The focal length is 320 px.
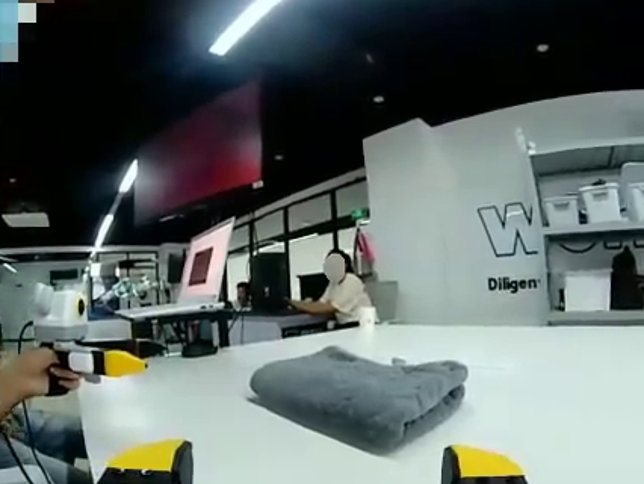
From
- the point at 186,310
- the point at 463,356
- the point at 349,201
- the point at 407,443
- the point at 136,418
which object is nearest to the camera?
the point at 407,443

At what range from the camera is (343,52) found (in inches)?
87.46

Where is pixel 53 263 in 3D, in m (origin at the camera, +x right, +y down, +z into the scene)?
(-4.910, 0.120, 4.363)

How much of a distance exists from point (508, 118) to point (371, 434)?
3.19 metres

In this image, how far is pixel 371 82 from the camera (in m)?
2.58

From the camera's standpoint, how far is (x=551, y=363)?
43.1cm

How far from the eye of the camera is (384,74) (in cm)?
247.1

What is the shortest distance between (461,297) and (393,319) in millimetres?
676

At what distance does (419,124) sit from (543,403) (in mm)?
3151

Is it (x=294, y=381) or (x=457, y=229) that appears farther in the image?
(x=457, y=229)

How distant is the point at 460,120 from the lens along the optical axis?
287.7 cm

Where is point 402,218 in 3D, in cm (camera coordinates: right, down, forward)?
(77.9, -24.2, 303.7)

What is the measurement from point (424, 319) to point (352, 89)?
2.20m

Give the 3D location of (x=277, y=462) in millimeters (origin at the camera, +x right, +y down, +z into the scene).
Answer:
(-37, 183, 220)

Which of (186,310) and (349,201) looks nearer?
(186,310)

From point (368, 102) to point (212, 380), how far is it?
2.90 m

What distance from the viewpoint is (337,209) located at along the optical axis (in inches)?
176.05

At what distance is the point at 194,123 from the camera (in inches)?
37.16

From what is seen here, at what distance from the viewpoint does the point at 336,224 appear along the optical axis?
4466mm

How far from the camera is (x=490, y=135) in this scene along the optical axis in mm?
2656

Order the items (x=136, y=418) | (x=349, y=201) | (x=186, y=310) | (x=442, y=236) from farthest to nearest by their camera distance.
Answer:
(x=349, y=201)
(x=442, y=236)
(x=186, y=310)
(x=136, y=418)

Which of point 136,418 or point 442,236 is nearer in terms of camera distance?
point 136,418

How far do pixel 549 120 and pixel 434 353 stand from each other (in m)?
2.80
